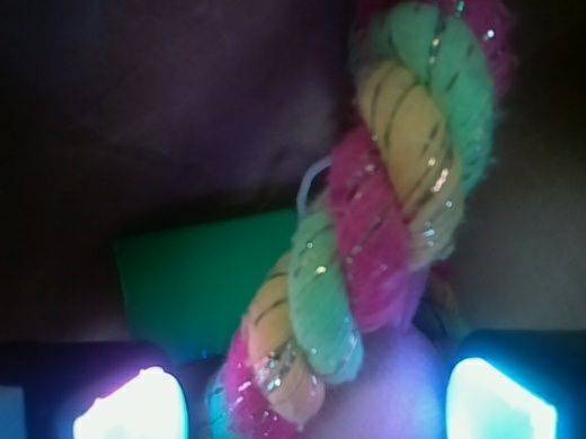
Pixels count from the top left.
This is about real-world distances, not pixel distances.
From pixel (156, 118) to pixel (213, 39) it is 2 centimeters.
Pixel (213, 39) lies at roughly 9 centimeters from the camera.
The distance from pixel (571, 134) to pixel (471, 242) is 4 centimeters.
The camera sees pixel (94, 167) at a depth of 9 centimeters.
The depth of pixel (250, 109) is 9 centimeters.
